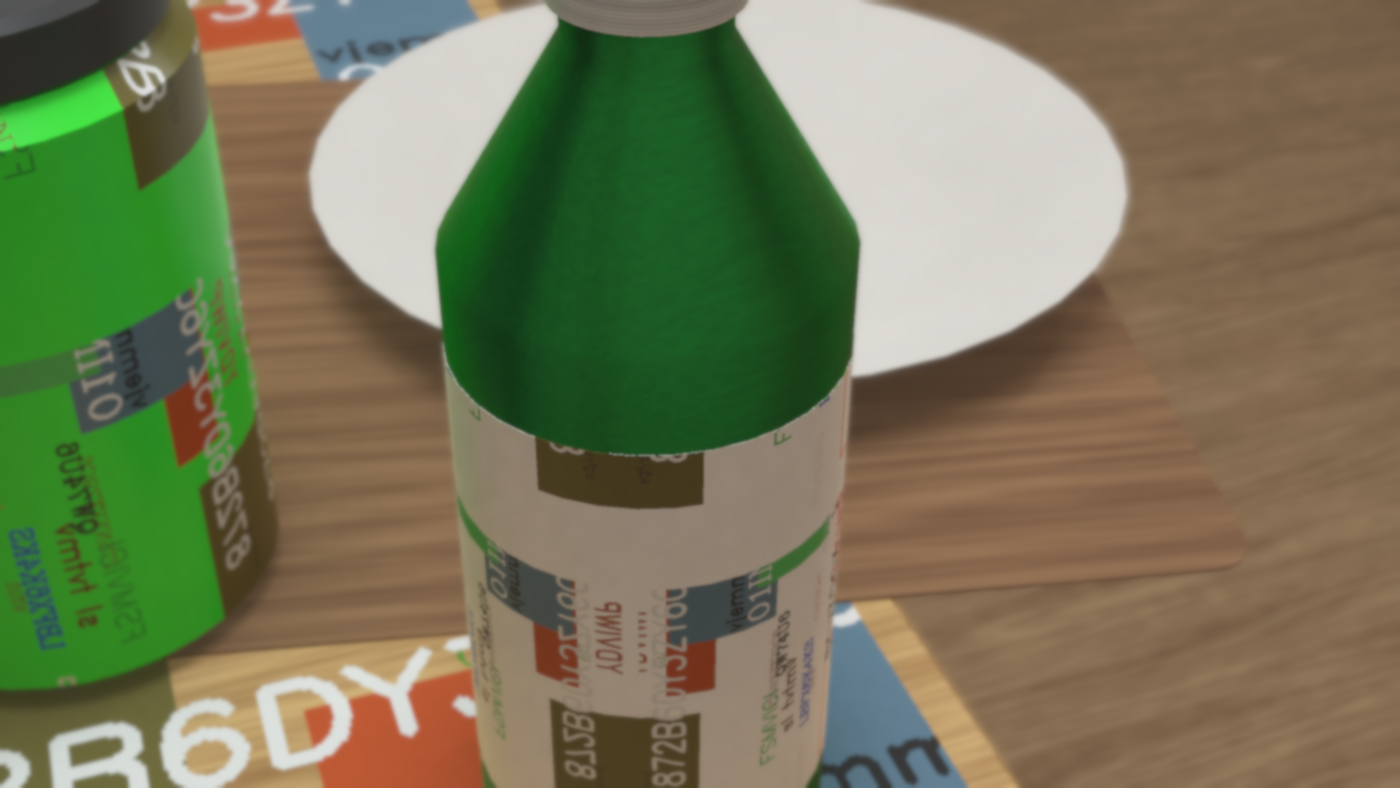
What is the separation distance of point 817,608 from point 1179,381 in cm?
137.1

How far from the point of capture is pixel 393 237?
1.588ft

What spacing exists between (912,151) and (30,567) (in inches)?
11.93

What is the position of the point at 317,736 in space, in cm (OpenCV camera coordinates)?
(-7.7, 6.9, 36.1)

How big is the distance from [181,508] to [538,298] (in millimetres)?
132

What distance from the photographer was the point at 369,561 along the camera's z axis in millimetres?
402

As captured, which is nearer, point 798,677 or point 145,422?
point 798,677

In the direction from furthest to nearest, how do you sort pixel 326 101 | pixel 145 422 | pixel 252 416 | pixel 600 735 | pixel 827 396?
pixel 326 101, pixel 252 416, pixel 145 422, pixel 600 735, pixel 827 396

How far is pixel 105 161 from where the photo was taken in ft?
1.012

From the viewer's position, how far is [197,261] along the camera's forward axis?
33.8 centimetres

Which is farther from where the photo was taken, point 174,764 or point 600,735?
point 174,764

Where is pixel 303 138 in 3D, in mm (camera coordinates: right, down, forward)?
(-125, -81, 563)

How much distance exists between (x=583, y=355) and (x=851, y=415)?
0.201 meters

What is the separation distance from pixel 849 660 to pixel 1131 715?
3.143ft

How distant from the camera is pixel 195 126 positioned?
1.085 ft

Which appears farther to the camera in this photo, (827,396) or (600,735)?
(600,735)

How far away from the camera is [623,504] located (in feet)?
0.887

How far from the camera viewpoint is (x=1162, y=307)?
1710mm

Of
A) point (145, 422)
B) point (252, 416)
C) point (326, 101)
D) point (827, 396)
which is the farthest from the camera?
point (326, 101)

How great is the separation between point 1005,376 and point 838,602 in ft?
0.323

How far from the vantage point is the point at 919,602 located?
137.3 cm

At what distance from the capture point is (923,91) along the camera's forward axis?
56.5 cm

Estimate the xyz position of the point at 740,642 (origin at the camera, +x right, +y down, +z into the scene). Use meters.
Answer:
(0.007, 0.041, 0.292)
